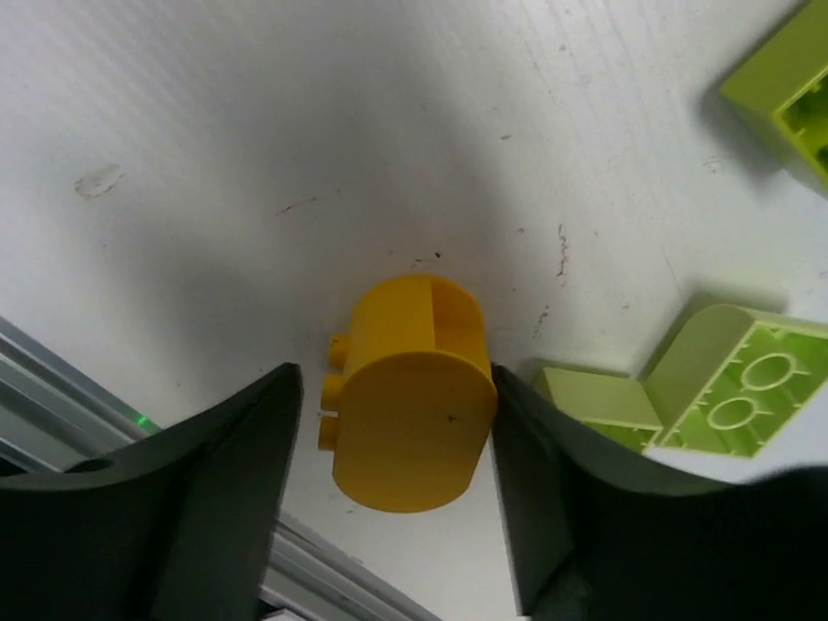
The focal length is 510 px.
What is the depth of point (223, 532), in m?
0.088
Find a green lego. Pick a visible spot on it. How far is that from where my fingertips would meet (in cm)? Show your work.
Where the fingertips would meet: pixel (392, 374), depth ≈ 14.9 cm
Green lego: pixel (740, 369), depth ≈ 12.9 cm
Forward = object depth - fingertip depth = 12.9 - 14.9 = -2.0 cm
Right of the fingertips ≈ 9.0 cm
Down from the fingertips ≈ -0.3 cm
Total distance = √(forward² + right² + down²) = √((-2.0)² + 9.0² + (-0.3)²) = 9.2 cm
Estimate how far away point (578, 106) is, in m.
0.109
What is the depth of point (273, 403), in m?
0.118
